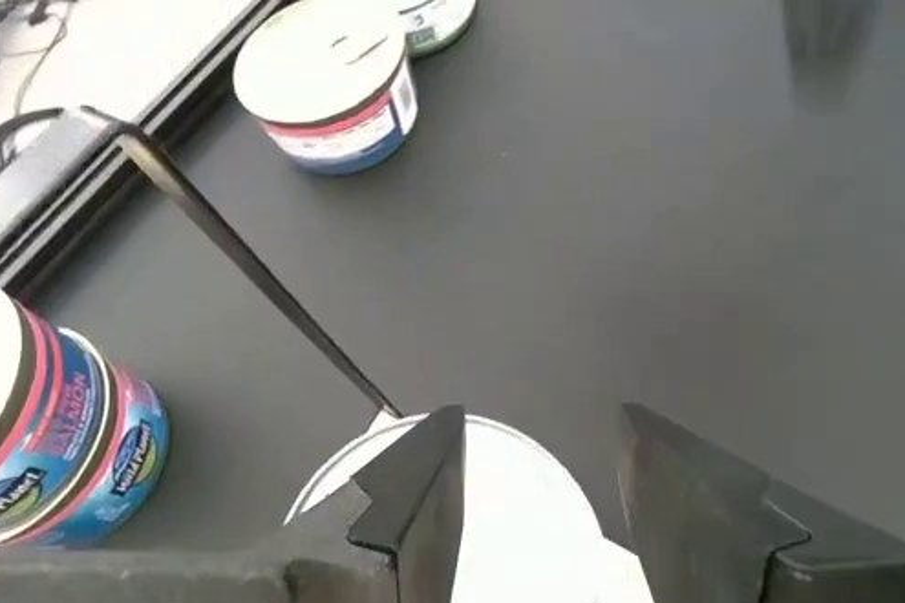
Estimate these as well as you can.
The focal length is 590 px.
**Question:** As seen by the hand camera, should the hand move up or down to line up on the white-topped can at pixel [503, 532]?
**Answer:** Down

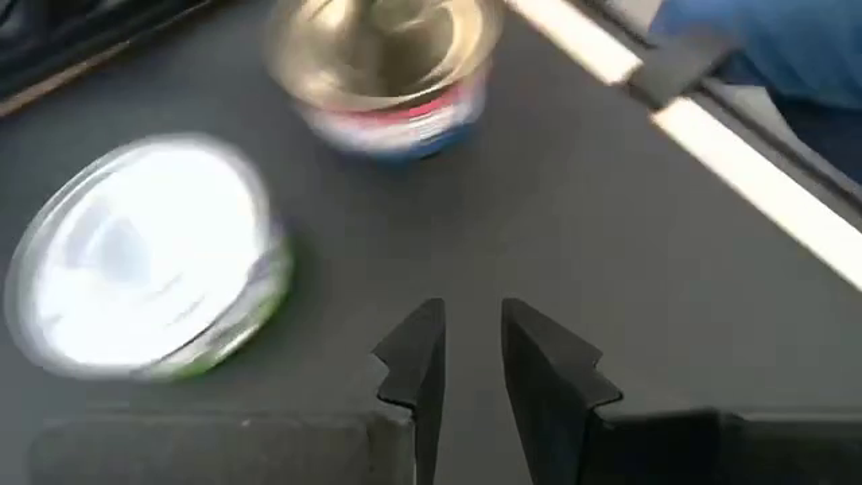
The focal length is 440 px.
**Question:** As seen by the hand camera, should the hand move up or down to line up on the red-and-blue-labelled can at pixel [384, 68]?
**Answer:** Up

